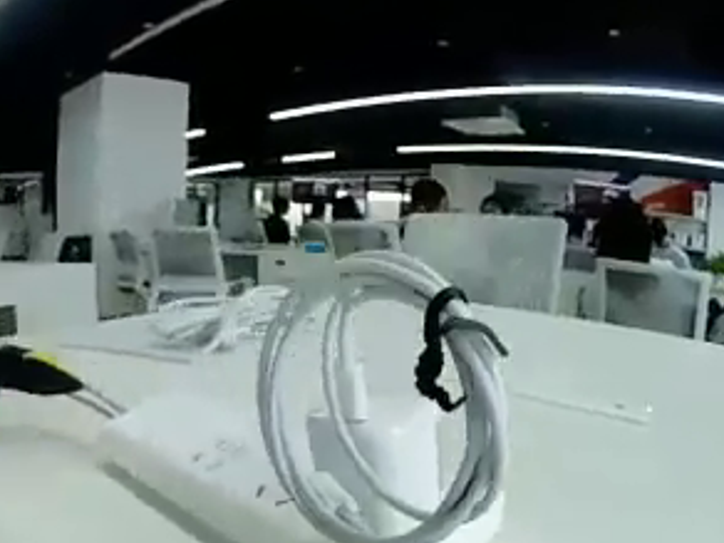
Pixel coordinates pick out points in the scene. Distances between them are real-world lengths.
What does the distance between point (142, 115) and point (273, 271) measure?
2.641 metres

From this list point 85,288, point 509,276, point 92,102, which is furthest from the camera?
point 92,102

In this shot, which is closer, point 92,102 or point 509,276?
point 509,276

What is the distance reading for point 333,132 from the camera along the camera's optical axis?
553.7 centimetres

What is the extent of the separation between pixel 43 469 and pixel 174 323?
32.0cm

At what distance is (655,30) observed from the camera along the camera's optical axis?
3.274 m

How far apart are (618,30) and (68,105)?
199.62 inches

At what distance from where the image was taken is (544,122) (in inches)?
200.19

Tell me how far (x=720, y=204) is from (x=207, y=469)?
5638 mm

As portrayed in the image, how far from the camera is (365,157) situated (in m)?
5.510

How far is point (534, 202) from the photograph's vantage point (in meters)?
5.134

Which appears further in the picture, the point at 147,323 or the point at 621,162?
the point at 621,162

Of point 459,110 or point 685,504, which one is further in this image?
point 459,110

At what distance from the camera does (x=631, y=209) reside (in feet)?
6.089

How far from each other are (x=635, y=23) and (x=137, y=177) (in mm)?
4524

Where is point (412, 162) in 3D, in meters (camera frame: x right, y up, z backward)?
(0.542, 1.154, -5.423)

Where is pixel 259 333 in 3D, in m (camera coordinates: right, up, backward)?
(-0.133, -0.079, -0.666)

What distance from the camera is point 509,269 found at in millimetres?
1244

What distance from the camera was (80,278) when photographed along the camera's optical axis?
83.04 inches

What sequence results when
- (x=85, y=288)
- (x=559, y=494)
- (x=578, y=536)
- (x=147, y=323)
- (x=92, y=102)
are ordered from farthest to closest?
(x=92, y=102) → (x=85, y=288) → (x=147, y=323) → (x=559, y=494) → (x=578, y=536)

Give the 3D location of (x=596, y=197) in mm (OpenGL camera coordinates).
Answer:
(2374, 838, -4943)

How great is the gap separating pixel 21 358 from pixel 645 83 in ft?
16.586

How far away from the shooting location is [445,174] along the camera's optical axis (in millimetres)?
5380
